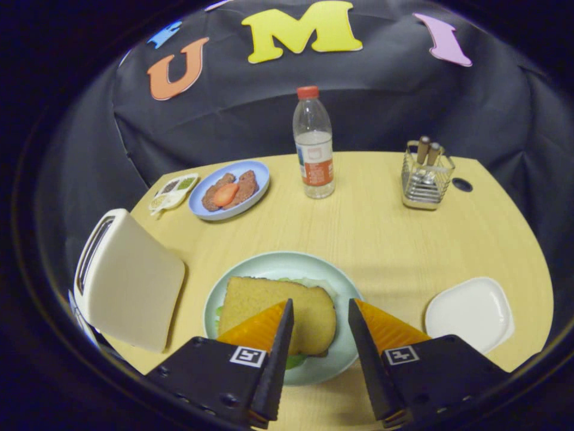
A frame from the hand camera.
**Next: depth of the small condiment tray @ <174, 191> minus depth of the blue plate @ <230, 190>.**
8.6 centimeters

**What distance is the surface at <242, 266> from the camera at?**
26.3 centimeters

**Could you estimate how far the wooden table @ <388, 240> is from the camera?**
27.0 centimeters

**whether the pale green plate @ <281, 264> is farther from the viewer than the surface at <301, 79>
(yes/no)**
no

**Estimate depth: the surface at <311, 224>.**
33.1 centimeters

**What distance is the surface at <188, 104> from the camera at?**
53.9 centimeters

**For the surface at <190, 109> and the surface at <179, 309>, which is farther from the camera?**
the surface at <190, 109>

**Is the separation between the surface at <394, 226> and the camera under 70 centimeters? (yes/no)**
yes

